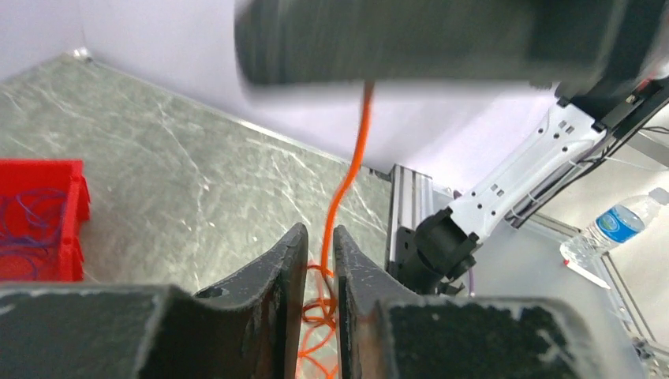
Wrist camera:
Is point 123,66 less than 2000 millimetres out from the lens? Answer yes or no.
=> Yes.
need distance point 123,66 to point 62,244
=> Roughly 534 millimetres.
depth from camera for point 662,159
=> Roughly 622 millimetres.
